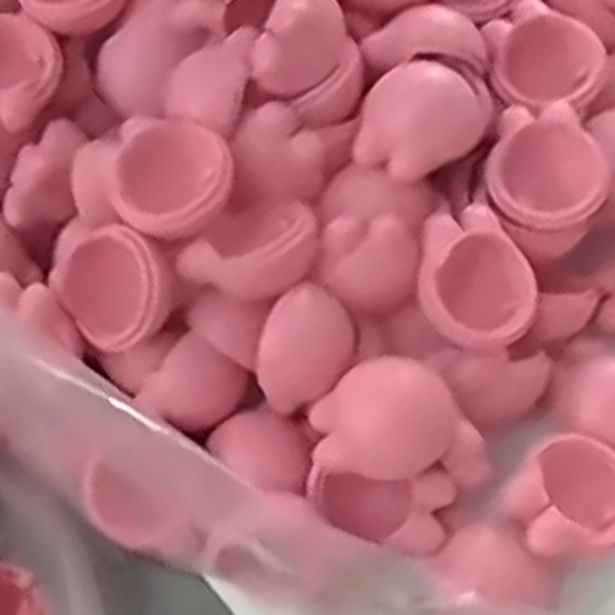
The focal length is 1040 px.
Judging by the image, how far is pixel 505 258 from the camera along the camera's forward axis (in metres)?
0.250

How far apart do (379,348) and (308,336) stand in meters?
0.027

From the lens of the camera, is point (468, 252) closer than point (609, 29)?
Yes

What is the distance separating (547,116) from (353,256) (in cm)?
6.4

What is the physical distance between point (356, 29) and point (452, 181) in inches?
1.91

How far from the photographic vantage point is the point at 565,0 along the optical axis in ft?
0.971

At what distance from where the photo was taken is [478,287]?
9.79 inches

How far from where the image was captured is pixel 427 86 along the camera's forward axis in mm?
255

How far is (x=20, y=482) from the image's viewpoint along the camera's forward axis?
24.7 centimetres

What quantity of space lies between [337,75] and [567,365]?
0.094 meters

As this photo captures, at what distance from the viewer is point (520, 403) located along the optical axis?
0.257 m

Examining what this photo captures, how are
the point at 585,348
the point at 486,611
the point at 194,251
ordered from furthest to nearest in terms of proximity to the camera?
1. the point at 585,348
2. the point at 194,251
3. the point at 486,611

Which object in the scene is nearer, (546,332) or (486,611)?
(486,611)

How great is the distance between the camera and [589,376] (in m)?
0.262

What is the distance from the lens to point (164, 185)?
0.805 feet

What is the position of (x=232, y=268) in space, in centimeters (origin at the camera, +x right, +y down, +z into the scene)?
(-1.8, -0.9, 24.5)

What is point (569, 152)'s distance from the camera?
261mm

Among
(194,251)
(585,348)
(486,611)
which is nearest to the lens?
(486,611)

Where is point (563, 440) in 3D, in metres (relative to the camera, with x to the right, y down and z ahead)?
(0.062, 0.032, 0.251)

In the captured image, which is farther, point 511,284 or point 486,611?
point 511,284

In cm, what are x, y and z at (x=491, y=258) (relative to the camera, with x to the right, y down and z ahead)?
(4.4, -1.2, 24.9)

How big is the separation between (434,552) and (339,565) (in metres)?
0.026
